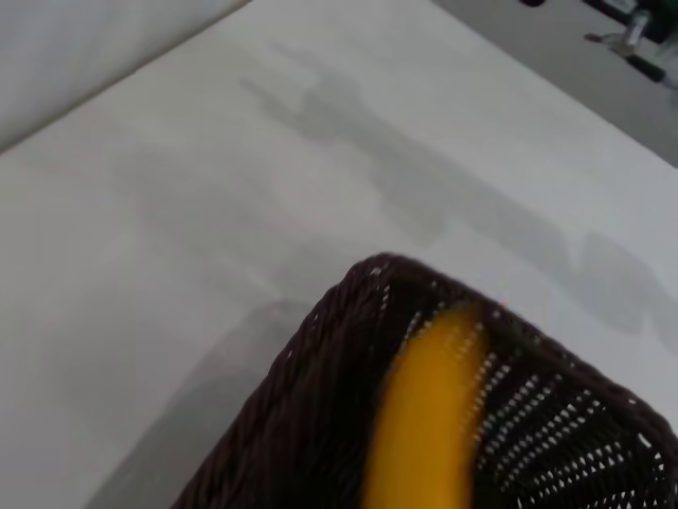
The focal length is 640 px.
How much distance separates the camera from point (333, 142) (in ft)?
1.753

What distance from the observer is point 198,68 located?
53.0 centimetres

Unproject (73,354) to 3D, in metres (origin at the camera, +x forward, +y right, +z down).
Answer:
(0.368, -0.146, 0.055)

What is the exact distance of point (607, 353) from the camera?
49.8cm

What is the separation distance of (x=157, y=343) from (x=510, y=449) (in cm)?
22.1

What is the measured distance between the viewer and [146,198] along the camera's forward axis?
1.453 ft

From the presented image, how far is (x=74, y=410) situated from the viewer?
35.2cm

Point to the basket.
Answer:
(308, 415)

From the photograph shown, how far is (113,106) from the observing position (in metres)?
0.479

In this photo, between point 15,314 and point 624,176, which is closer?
point 15,314

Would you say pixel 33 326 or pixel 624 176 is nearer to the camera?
pixel 33 326

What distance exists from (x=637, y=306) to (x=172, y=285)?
0.377m

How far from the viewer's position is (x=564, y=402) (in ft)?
1.144

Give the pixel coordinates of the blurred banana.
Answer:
[424, 425]

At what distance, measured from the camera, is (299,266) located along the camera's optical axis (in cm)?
45.3

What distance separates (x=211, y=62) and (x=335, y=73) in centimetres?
11.3

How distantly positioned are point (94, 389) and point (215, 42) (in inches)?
12.73

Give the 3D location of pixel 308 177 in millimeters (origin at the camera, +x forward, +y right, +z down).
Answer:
(503, -18, -62)
